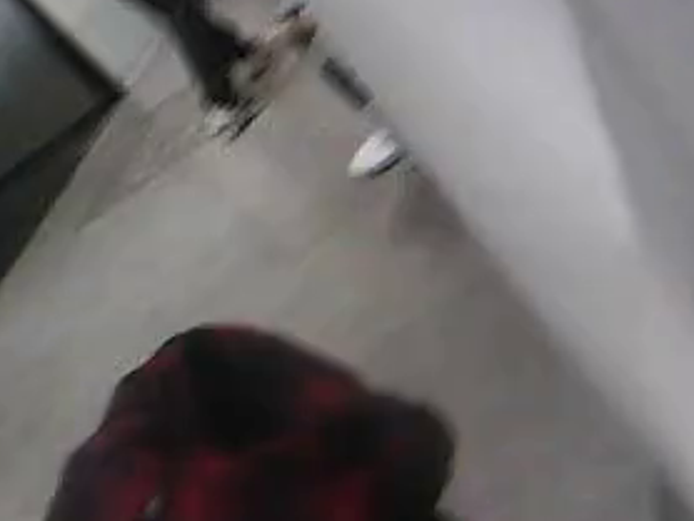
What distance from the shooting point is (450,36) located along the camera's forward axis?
45.7 cm

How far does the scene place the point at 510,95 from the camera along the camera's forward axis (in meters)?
0.465

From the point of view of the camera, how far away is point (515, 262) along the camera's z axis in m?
0.500

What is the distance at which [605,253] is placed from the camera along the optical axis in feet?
1.620

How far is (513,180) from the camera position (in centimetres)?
48.1

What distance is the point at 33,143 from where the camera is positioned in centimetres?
500.0

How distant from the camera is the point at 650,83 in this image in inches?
17.82

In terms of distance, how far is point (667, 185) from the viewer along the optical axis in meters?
0.474

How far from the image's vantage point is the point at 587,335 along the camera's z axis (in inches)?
20.18
